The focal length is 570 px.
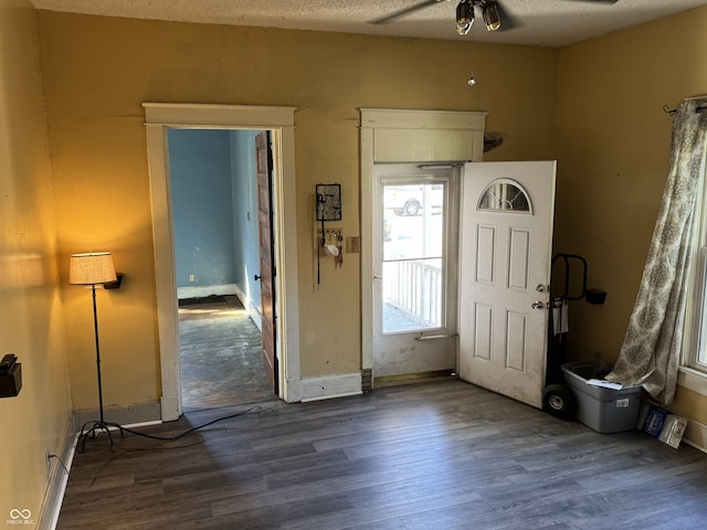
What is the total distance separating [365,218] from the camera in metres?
4.42

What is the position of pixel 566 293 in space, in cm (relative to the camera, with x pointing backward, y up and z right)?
(-457, -23, 171)

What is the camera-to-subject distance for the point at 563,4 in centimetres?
349

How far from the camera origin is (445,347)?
4.97 metres

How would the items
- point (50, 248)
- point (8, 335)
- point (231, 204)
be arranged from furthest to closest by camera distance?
point (231, 204) > point (50, 248) > point (8, 335)

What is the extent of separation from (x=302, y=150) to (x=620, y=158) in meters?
2.36

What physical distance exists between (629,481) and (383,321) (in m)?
2.14

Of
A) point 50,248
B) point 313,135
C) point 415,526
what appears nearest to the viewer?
point 415,526

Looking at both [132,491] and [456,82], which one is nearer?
[132,491]

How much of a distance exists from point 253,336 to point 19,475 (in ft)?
13.0

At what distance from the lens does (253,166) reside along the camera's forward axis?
254 inches

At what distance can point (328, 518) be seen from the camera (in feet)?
9.73

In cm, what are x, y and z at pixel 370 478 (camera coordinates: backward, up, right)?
(-335, -126, 10)

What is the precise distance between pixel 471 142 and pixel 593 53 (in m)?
1.14

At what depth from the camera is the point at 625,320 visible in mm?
4238

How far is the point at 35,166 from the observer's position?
3.22m

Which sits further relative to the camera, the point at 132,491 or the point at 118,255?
the point at 118,255

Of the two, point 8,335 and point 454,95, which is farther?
point 454,95

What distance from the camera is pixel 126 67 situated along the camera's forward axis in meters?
3.74

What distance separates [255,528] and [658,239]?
3.02 metres

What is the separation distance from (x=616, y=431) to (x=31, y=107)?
4236 mm

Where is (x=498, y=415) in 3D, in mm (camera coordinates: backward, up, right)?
(-4195, -1113, 1073)

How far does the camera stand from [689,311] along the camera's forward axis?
3.76 m
